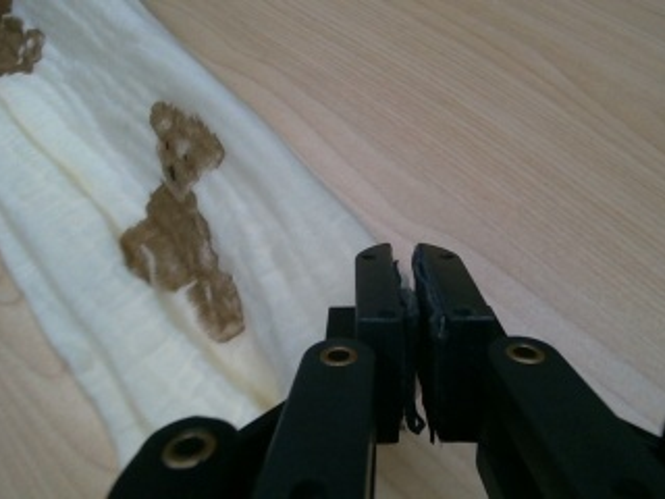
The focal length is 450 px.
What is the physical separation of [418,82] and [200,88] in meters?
0.101

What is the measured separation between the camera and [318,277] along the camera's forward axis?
15.8 centimetres

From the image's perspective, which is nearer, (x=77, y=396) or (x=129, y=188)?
(x=77, y=396)

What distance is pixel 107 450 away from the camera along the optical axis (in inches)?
5.41

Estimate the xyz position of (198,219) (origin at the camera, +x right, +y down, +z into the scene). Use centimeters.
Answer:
(-5.1, -1.2, 17.6)

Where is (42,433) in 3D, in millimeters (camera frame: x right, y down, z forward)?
(-87, 56, 142)

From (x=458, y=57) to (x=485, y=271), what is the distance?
11.6 centimetres

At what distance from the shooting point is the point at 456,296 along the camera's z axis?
79mm

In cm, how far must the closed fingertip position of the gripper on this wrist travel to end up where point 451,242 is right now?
5.8

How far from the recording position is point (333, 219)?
0.171 meters

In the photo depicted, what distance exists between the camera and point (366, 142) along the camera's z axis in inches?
7.51

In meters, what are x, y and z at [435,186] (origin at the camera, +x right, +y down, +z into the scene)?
(0.041, -0.025, 0.176)

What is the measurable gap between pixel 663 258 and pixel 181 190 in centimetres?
18.1

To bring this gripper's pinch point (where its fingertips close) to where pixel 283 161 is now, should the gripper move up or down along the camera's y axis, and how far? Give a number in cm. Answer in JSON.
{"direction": "up", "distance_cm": 4.3}

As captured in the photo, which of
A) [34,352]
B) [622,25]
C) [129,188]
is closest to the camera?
[34,352]

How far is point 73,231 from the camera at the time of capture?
180 mm

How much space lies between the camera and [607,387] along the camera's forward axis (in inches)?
5.13

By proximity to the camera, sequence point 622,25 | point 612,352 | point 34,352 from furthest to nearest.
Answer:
point 622,25
point 34,352
point 612,352

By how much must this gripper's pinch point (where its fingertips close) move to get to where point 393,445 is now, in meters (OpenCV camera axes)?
(0.001, 0.051, 0.019)

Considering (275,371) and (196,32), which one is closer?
(275,371)

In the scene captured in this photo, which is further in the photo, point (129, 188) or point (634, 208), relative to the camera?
point (129, 188)

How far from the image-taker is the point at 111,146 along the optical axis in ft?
0.657

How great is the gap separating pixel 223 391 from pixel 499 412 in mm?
101

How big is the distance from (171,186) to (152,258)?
33mm

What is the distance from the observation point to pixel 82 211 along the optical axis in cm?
18.5

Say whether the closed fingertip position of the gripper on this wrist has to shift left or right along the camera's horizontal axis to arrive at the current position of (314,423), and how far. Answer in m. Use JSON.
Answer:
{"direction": "left", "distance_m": 0.019}
